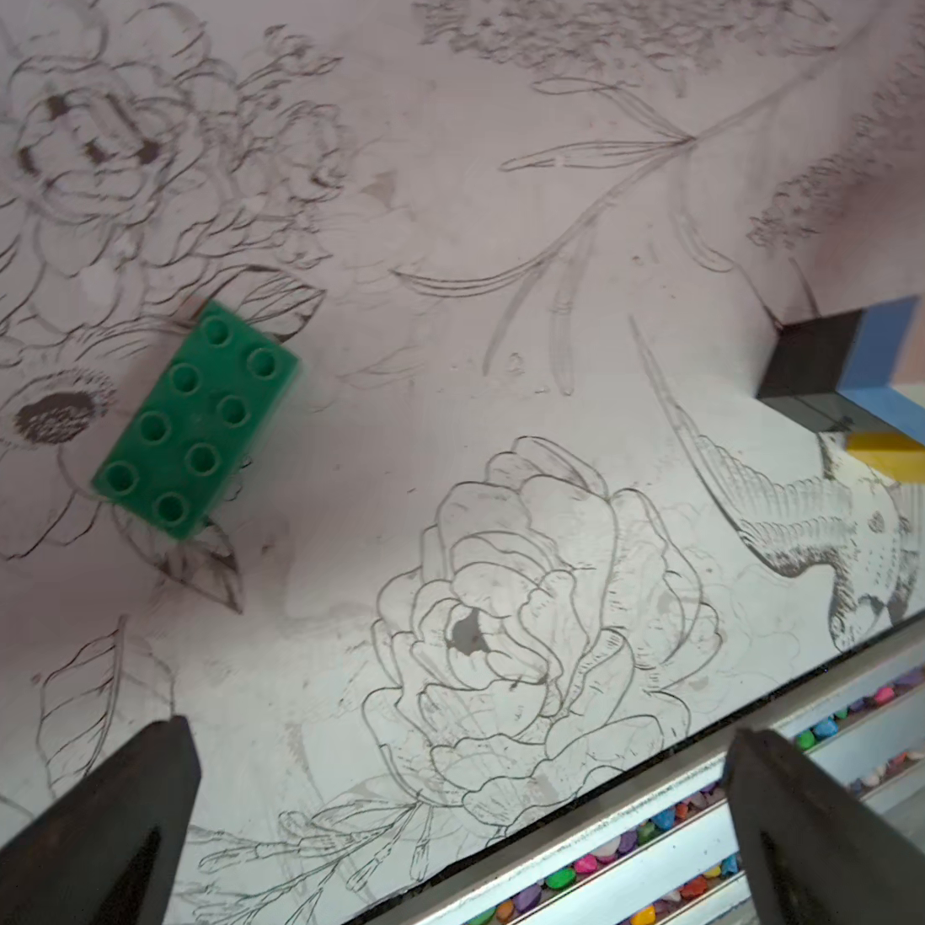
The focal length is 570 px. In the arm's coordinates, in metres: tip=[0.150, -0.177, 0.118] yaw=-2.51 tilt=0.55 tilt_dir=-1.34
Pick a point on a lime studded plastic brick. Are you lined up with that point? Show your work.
Lime studded plastic brick: pixel (173, 459)
Spot straight below the gripper: (394, 603)
Error right in the image ≈ -0.067 m
Error up in the image ≈ 0.048 m
Image right, in the arm's axes = (cos(yaw), sin(yaw)) = (cos(-2.51), sin(-2.51)) = (-0.807, -0.590)
Image up, in the arm's axes = (-sin(yaw), cos(yaw)) = (0.590, -0.807)
Move = error right * image right + error up * image up = -0.067 * (-0.807, -0.590) + 0.048 * (0.590, -0.807) = (0.082, 0.001) m
Target = tip + move = (0.150, -0.177) + (0.082, 0.001) = (0.232, -0.176) m
Distance to move = sqrt(0.082^2 + 0.001^2) = 0.082 m
Lined up (within 0.02 m)? 0.082 >= 0.02, so no
